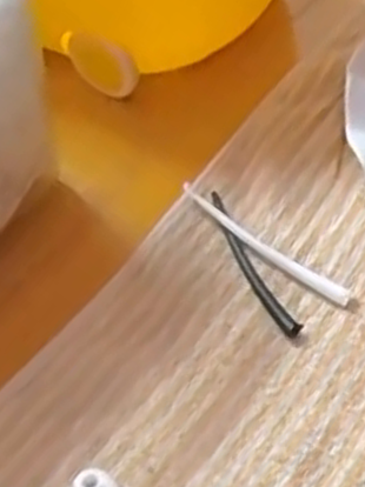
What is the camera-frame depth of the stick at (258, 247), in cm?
39.2
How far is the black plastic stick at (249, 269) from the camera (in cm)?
39.0
